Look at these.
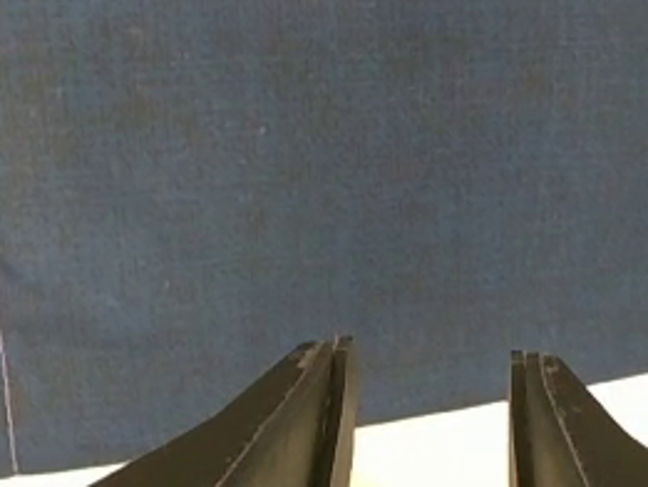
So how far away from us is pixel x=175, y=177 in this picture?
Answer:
Measured from the camera, pixel x=175, y=177 is 12.4 inches away.
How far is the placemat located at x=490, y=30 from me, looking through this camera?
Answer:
Along the camera's viewing axis, the placemat located at x=490, y=30 is 12.6 inches out.
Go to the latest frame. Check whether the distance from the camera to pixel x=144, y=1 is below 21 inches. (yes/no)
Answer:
Yes
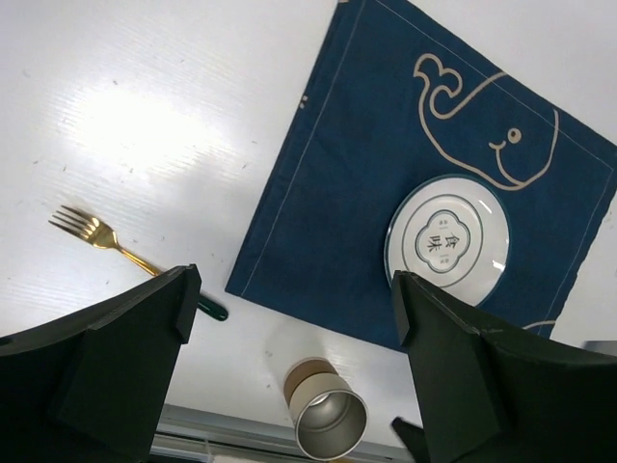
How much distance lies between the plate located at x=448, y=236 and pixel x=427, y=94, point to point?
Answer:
The distance separating the plate located at x=448, y=236 and pixel x=427, y=94 is roughly 6.8 inches.
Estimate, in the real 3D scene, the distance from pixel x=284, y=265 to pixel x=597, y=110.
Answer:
In the real scene, pixel x=284, y=265 and pixel x=597, y=110 are separated by 18.5 inches, point to point.
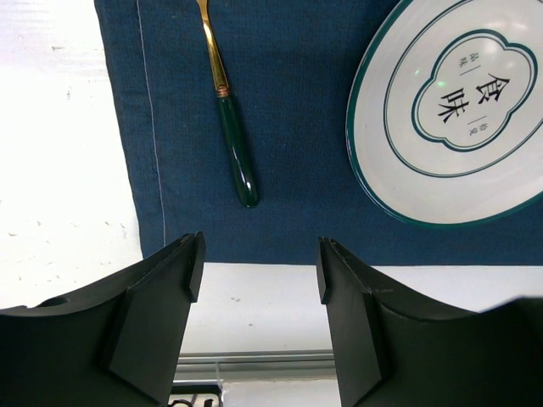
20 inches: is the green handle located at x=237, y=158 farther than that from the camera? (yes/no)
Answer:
No
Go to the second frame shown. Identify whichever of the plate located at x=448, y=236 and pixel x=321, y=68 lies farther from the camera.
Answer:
Depth comparison of the plate located at x=448, y=236 and pixel x=321, y=68: the farther is the plate located at x=448, y=236.
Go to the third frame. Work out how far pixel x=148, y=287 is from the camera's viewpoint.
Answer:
Looking through the camera, pixel x=148, y=287 is about 3.7 inches away.
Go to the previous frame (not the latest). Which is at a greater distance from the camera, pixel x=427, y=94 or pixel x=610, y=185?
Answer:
Of pixel x=427, y=94 and pixel x=610, y=185, the more remote from the camera is pixel x=610, y=185.
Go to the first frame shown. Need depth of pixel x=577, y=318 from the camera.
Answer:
Relative to the camera, pixel x=577, y=318 sits at a depth of 14.0 inches.
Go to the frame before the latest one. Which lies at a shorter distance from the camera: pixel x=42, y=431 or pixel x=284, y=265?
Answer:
Of pixel x=42, y=431 and pixel x=284, y=265, the lower depth value goes to pixel x=42, y=431.
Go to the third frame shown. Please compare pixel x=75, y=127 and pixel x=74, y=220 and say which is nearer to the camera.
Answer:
Weighing pixel x=75, y=127 against pixel x=74, y=220 for camera distance, the nearer is pixel x=75, y=127.
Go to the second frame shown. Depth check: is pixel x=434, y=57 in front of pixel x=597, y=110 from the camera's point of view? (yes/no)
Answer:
Yes
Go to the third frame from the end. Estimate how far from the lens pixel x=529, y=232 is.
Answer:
Pixel x=529, y=232 sits 13.5 inches from the camera.
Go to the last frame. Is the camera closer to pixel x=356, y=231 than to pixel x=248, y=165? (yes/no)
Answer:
No
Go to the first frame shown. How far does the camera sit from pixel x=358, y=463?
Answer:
From the lens, pixel x=358, y=463 is about 14.1 inches away.
